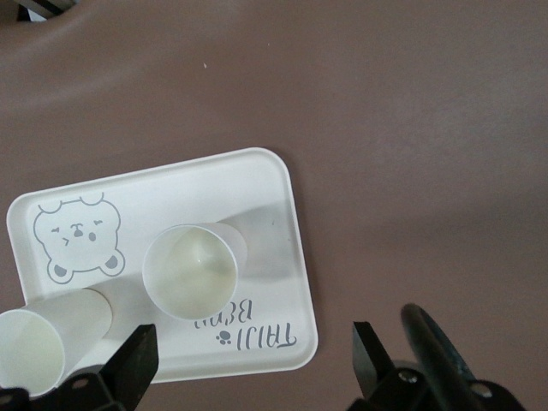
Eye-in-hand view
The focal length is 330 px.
(1) Estimate how far the tray near (257,185) lies from the spot at (100,215) in the physical scene.
Solution: about 17.3cm
(2) depth from camera for the spot at (465,209)
Solution: about 30.7cm
(3) Estimate depth: the tray near (257,185).
Solution: about 32.5cm
(4) Distance of the spot at (193,213) relative to the spot at (384,293)?
Solution: about 20.5cm
(5) Please compute the straight-line distance between the spot at (329,199) and the spot at (240,211).
Solution: about 8.8cm
(6) Between the spot at (388,152) and the spot at (465,209), how far is it?
Solution: about 8.9cm
(7) Estimate depth: the spot at (329,199).
Solution: about 32.2cm
(8) Where along the depth axis is the spot at (193,213), counting from the camera?
Solution: about 33.7cm
